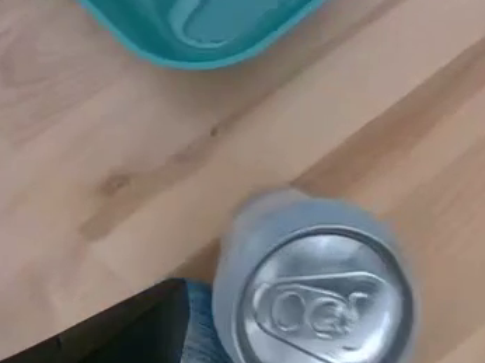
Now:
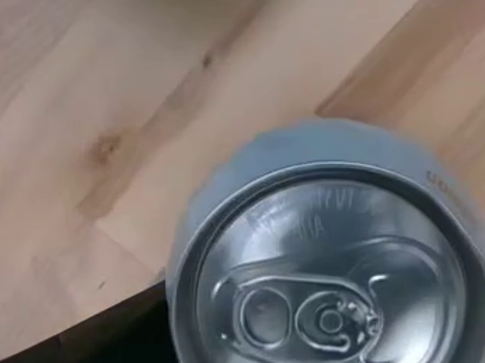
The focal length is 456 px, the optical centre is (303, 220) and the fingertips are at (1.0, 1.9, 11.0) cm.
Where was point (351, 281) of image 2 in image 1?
[341, 295]
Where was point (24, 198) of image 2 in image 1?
[31, 213]
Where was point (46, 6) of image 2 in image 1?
[91, 67]
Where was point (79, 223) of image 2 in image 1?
[76, 242]
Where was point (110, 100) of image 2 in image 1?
[127, 147]
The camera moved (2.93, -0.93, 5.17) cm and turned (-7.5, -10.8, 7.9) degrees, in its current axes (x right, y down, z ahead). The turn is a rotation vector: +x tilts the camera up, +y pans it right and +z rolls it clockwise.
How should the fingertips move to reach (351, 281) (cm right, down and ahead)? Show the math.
Match in image 1: (341, 295)
Lens distortion: small
Corrected for the turn = (341, 295) rotated by (7.5, 10.8, -7.9) degrees = (435, 224)
Shift in x = 435 - 351 = 84 px
Pixels from centre = 435 - 303 = 132 px
Depth = (focal length × move right - pixels from centre × move ahead) / shift = (456 × 2.93 - 132 × 5.17) / 84 = (1336.08 - 682.44) / 84 = 653.64 / 84 = 7.8 cm
Right of the camera = (x - centre x) × depth / focal length = (351 - 303) × 7.8 / 456 = 0.8 cm
Down from the camera = (y - centre y) × depth / focal length = (281 - 220) × 7.8 / 456 = 1.0 cm
From the fingertips = (right, down, depth) - fingertips = (0.8, 1.0, 7.8) - (1.0, 1.9, 11.0) = (-0.2, -0.9, -3.2) cm
Would closing now pinch that exact spot? no
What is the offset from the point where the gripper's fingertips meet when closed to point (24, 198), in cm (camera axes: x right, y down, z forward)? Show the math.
Match in image 1: (31, 213)
Lens distortion: small
Corrected for the turn = (31, 213) rotated by (7.5, 10.8, -7.9) degrees = (133, 185)
Shift in x = 133 - 24 = 109 px
Pixels from centre = 133 - 303 = -170 px
Depth = (focal length × move right - pixels from centre × move ahead) / shift = (456 × 2.93 - (-170) × 5.17) / 109 = (1336.08 - (-878.9)) / 109 = 2214.98 / 109 = 20.3 cm
Right of the camera = (x - centre x) × depth / focal length = (24 - 303) × 20.3 / 456 = -12.4 cm
Down from the camera = (y - centre y) × depth / focal length = (198 - 220) × 20.3 / 456 = -1.0 cm
From the fingertips = (right, down, depth) - fingertips = (-12.4, -1.0, 20.3) - (1.0, 1.9, 11.0) = (-13.4, -2.9, 9.3) cm
Would closing now pinch that exact spot? no
